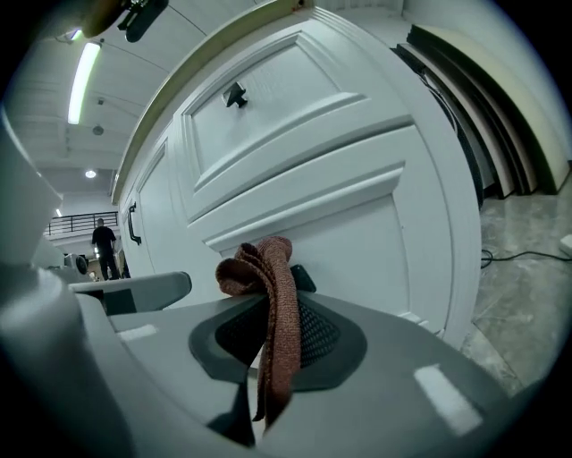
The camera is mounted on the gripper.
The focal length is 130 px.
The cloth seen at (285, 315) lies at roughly 7.9 cm from the camera.
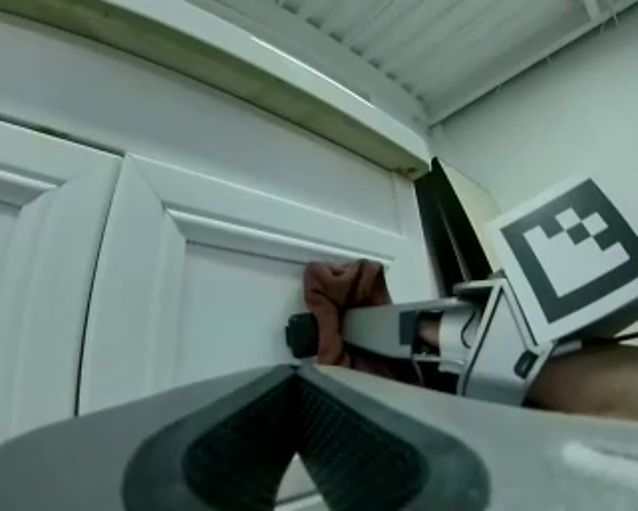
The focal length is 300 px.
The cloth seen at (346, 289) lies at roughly 21.0 cm from the camera.
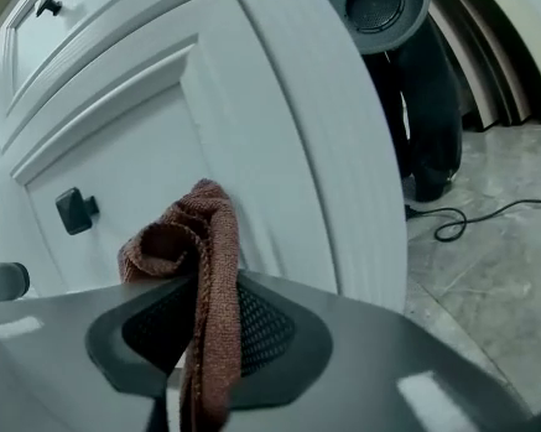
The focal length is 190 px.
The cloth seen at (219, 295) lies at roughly 8.8 cm from the camera.
